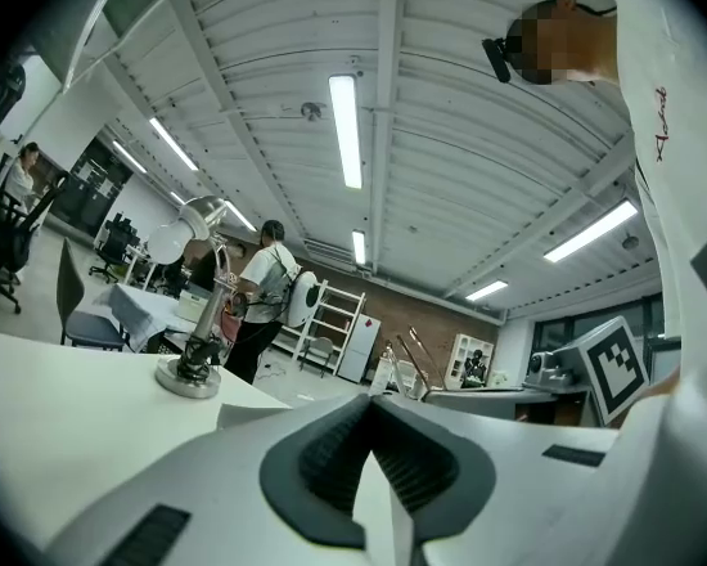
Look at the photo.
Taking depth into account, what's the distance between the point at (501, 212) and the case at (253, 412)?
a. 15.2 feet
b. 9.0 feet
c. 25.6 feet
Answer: b
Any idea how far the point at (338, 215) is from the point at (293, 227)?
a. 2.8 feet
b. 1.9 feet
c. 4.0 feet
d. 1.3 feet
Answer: c
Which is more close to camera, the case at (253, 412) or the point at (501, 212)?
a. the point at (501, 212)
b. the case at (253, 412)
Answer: b
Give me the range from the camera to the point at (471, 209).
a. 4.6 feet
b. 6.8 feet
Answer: b
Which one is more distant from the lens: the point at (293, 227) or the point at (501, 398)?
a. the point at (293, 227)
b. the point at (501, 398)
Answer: a
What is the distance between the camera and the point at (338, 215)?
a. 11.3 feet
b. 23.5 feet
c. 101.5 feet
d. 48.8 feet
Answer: a
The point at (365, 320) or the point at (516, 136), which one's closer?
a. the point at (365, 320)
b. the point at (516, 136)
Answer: b
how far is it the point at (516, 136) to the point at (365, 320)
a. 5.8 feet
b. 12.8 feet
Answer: b
